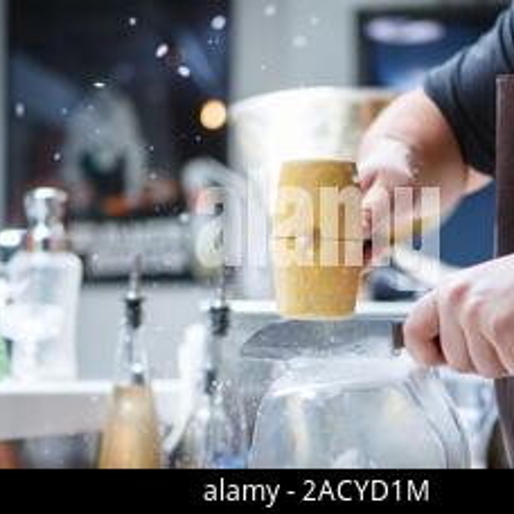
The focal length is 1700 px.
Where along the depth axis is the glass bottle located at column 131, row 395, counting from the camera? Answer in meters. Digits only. 1.82
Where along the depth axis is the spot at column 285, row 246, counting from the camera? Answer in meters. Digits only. 1.44
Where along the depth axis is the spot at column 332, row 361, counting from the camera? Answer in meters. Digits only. 1.47
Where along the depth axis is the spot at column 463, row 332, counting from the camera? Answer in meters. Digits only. 1.32
